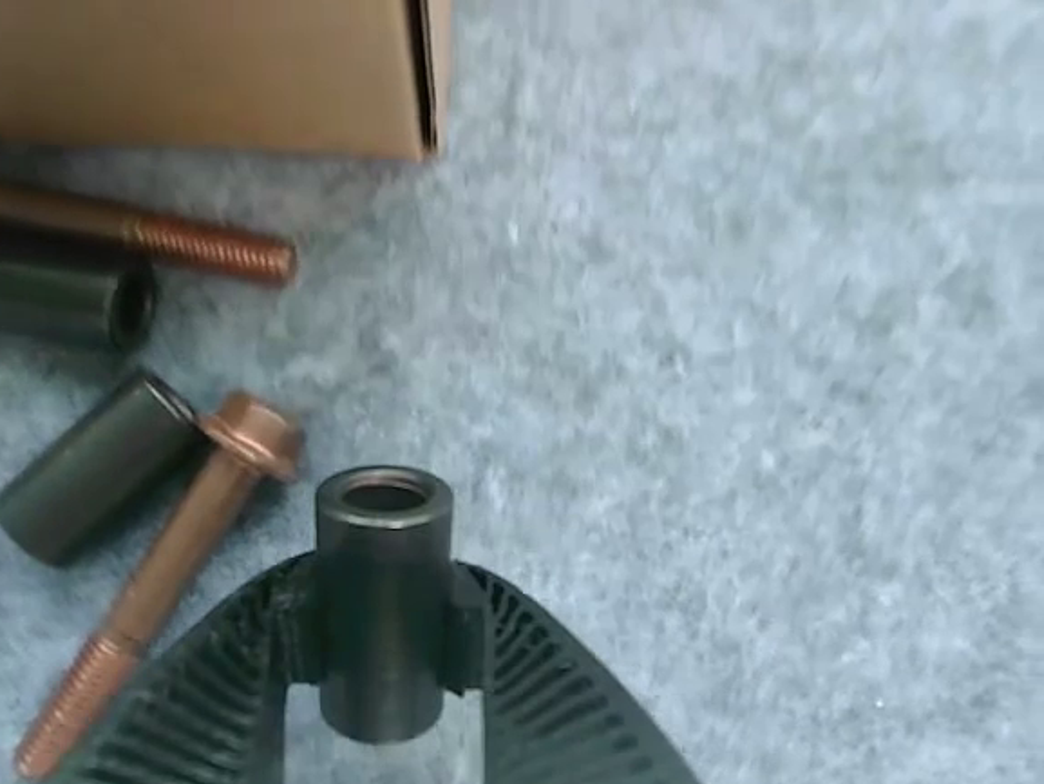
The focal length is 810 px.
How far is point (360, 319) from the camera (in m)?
0.155
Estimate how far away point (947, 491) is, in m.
0.146
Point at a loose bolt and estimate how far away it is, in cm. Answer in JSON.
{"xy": [111, 221], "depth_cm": 15.0}
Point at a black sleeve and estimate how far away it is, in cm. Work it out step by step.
Position in the image: (379, 542)
Endpoints: (382, 466), (390, 741)
Size in the image = √((390 − 382)² + (741 − 466)²) = 275 px
Real size ≈ 3.8 cm
Depth = focal length × real size / size in the image = 810 × 3.8 / 275 = 11.2 cm
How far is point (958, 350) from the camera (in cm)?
14.8
